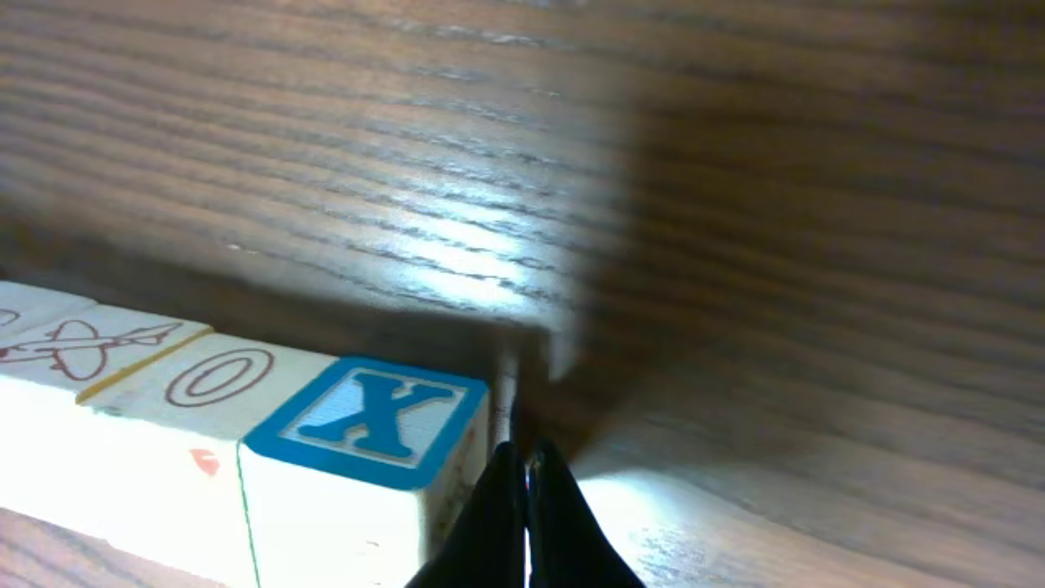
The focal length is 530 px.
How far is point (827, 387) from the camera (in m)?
0.08
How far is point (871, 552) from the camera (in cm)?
8.7
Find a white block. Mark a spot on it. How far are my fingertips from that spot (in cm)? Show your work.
Where the fingertips would meet: pixel (516, 486), depth: about 9.5 cm
White block: pixel (74, 353), depth: about 9.7 cm
Ahead = object depth - fingertip depth = 9.7 - 9.5 = 0.2 cm
Right of the fingertips: about -8.2 cm
Down from the fingertips: about -2.3 cm
Total distance = sqrt(ahead^2 + right^2 + down^2) = sqrt(0.2^2 + (-8.2)^2 + (-2.3)^2) = 8.5 cm
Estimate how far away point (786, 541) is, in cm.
9.0
